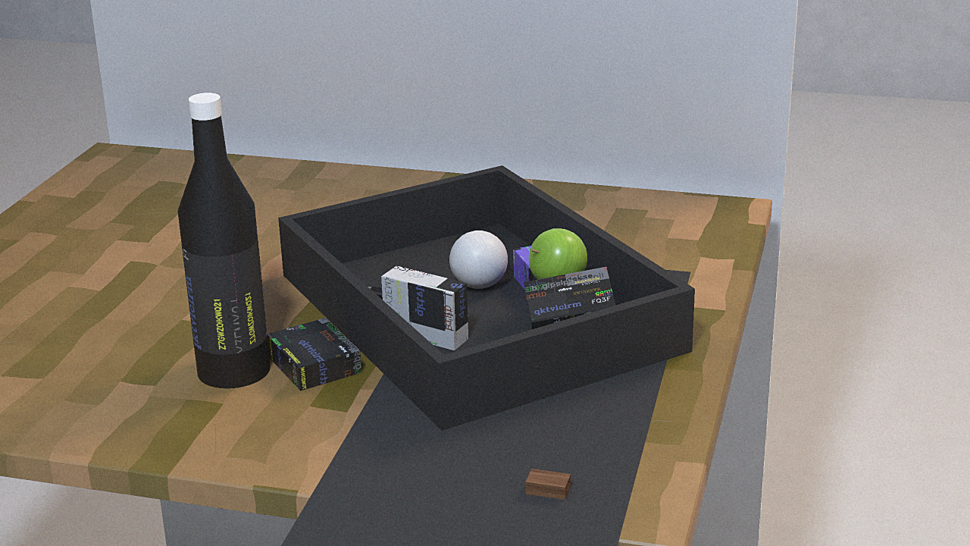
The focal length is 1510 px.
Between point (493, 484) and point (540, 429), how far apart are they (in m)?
0.104

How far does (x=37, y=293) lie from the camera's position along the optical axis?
175.3cm

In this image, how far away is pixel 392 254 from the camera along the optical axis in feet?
5.975

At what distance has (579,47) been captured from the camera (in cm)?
199.2

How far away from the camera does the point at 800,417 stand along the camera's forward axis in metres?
2.954

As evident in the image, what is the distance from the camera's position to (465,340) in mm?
1620

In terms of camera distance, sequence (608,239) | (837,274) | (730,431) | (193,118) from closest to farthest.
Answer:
(193,118) < (608,239) < (730,431) < (837,274)

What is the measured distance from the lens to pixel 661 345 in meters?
1.571

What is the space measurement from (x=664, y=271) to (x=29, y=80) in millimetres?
3751

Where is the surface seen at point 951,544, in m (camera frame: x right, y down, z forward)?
(0.798, 0.463, 2.579)

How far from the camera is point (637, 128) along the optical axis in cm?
202.0

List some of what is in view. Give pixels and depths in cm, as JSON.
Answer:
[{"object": "box", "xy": [567, 296], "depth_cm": 157.1}, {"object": "block", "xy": [548, 484], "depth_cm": 135.8}]

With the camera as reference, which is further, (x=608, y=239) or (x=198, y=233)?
(x=608, y=239)

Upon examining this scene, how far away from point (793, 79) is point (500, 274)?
313.1cm

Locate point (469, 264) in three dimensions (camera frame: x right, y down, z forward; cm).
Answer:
(-1.7, -1.0, 169.5)

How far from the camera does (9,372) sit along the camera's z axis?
1.588 meters

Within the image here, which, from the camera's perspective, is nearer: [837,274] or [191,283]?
[191,283]

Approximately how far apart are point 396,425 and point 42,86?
3692 mm
